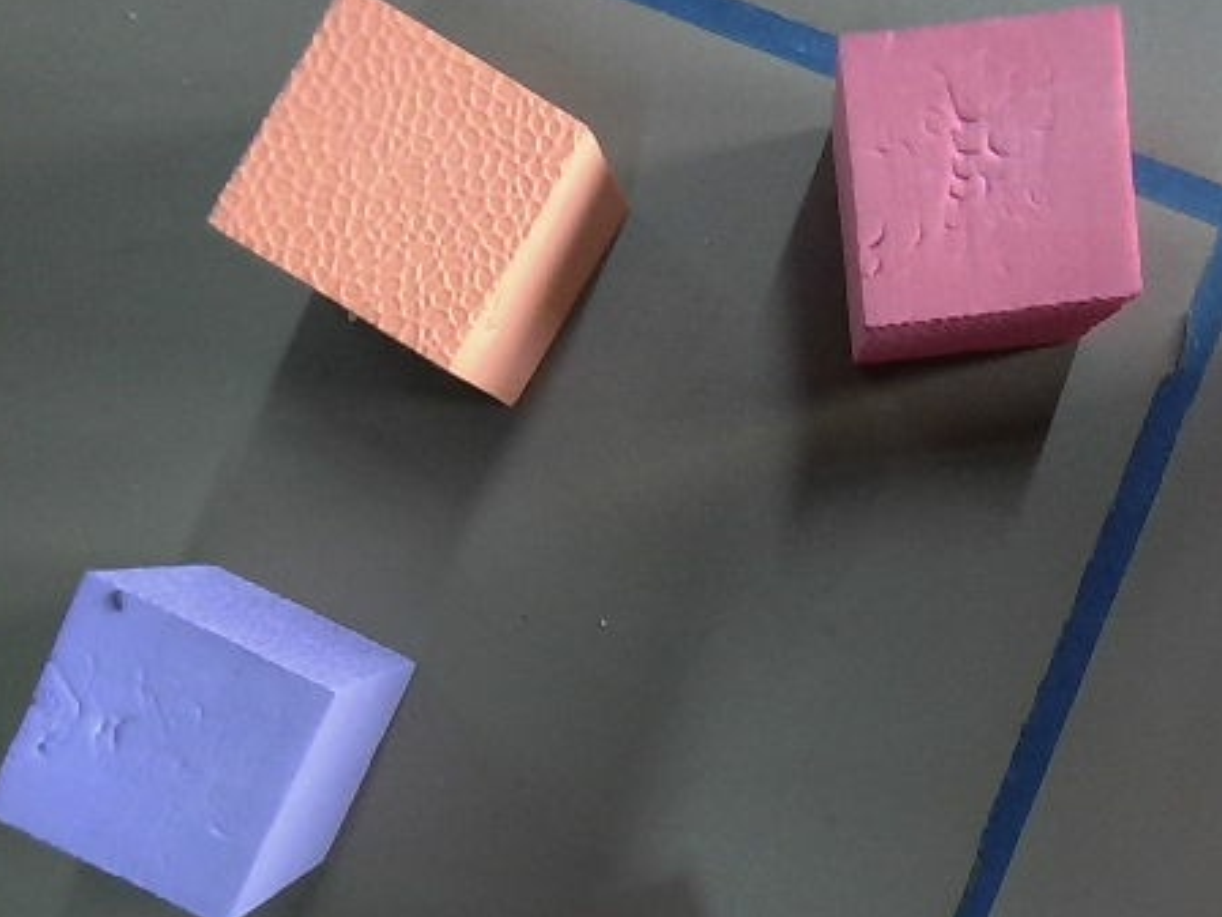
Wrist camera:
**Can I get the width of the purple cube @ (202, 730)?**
7.7 cm

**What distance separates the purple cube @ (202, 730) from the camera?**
27.7 cm

